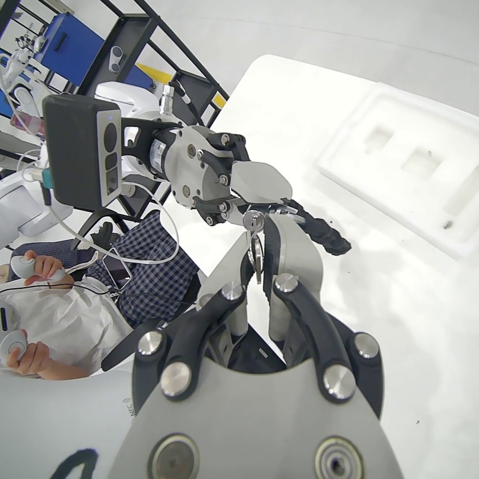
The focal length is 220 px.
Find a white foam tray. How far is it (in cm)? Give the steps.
Position in the image: (439, 168)
Edges: (394, 218), (462, 111)
Size in the image = √((462 - 394)² + (218 - 111)²) = 127 px
True size ≈ 22.9 cm
Depth = focal length × true size / size in the image = 220 × 22.9 / 127 = 39.7 cm
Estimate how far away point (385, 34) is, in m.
1.060
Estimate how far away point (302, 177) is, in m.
0.501
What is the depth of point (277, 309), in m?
0.083
